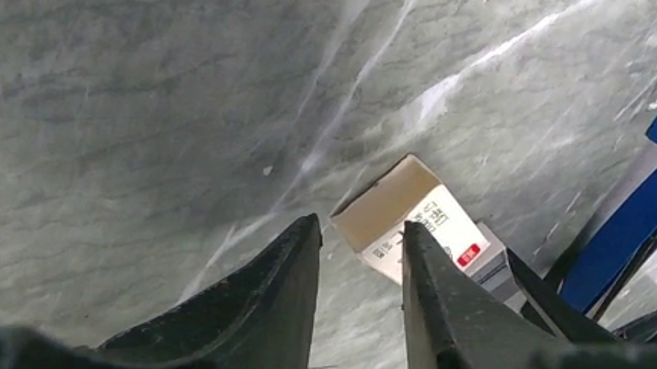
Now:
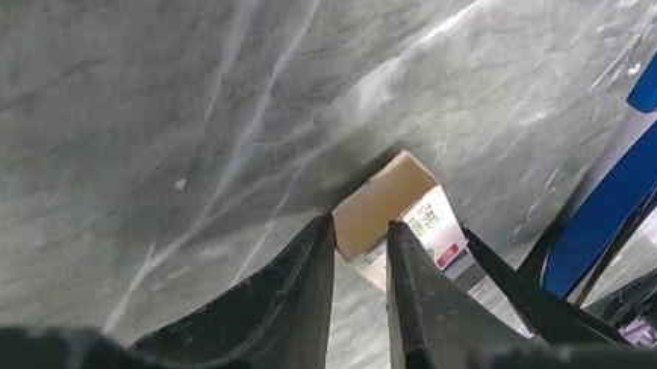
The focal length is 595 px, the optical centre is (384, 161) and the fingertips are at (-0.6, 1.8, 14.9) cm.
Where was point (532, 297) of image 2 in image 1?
[560, 306]
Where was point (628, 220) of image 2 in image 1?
[642, 247]
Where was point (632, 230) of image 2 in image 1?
[644, 258]
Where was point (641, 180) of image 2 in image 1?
[656, 208]
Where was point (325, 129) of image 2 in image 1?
[390, 133]
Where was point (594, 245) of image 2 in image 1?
[607, 272]
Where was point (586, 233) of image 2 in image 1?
[600, 260]
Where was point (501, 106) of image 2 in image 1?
[537, 128]
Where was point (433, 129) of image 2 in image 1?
[477, 143]
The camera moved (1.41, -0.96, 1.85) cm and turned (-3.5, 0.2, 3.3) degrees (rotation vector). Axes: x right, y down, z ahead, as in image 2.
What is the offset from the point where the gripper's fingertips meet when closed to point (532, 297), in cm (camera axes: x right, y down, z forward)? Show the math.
Same point in image 1: (560, 306)
Lens distortion: small
Without the rotation = (560, 306) rotated by (3.5, -0.2, -3.3) degrees = (562, 258)
Disparity in y = 258 − 297 = -39 px
Pixels from centre = 258 − 161 = 97 px
Depth = (focal length × move down − pixels from centre × move ahead) / disparity = (595 × (-0.96) − 97 × 1.85) / (-39) = (-571.2 − 179.45) / (-39) = -750.65 / (-39) = 19.2 cm
Right of the camera = (x − centre x) × depth / focal length = (532 − 384) × 19.2 / 595 = 4.8 cm
Down from the camera = (y − centre y) × depth / focal length = (297 − 161) × 19.2 / 595 = 4.4 cm
From the fingertips = (right, down, depth) − fingertips = (4.8, 4.4, 19.2) − (-0.6, 1.8, 14.9) = (5.4, 2.6, 4.3) cm
Between the fingers? no
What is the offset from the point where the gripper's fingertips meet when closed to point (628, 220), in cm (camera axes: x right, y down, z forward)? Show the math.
Same point in image 1: (642, 247)
Lens distortion: small
Without the rotation = (642, 247) rotated by (3.5, -0.2, -3.3) degrees = (641, 195)
Disparity in y = 195 − 220 = -25 px
Pixels from centre = 195 − 161 = 34 px
Depth = (focal length × move down − pixels from centre × move ahead) / disparity = (595 × (-0.96) − 34 × 1.85) / (-25) = (-571.2 − 62.9) / (-25) = -634.1 / (-25) = 25.4 cm
Right of the camera = (x − centre x) × depth / focal length = (628 − 384) × 25.4 / 595 = 10.4 cm
Down from the camera = (y − centre y) × depth / focal length = (220 − 161) × 25.4 / 595 = 2.5 cm
From the fingertips = (right, down, depth) − fingertips = (10.4, 2.5, 25.4) − (-0.6, 1.8, 14.9) = (11.0, 0.7, 10.5) cm
Between the fingers? no
